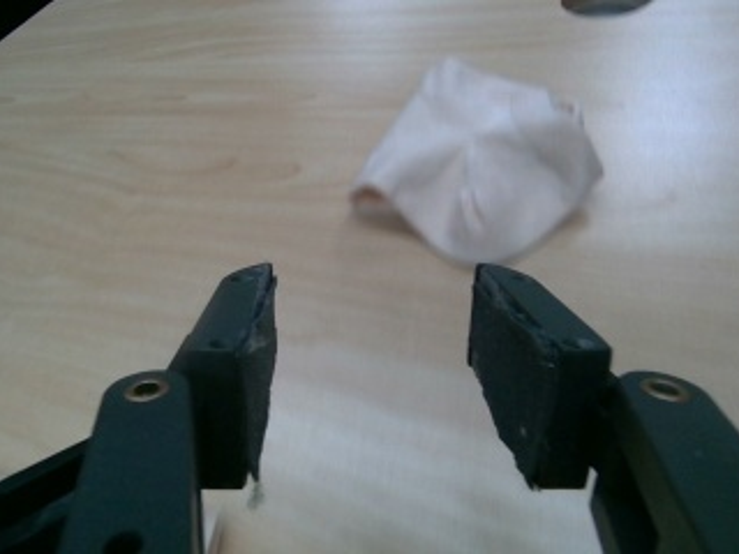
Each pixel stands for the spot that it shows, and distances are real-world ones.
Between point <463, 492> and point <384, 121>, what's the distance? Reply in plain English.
Straight-line distance, point <463, 492> to point <384, 121>: 0.190 metres.
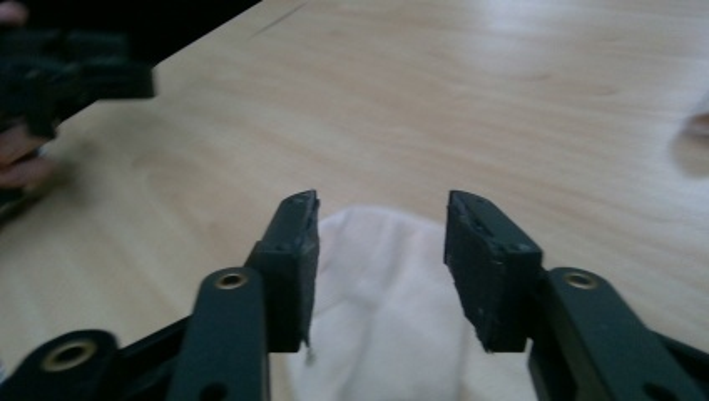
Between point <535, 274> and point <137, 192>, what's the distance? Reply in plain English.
Straight-line distance, point <535, 274> to point <137, 192>: 0.270 metres.
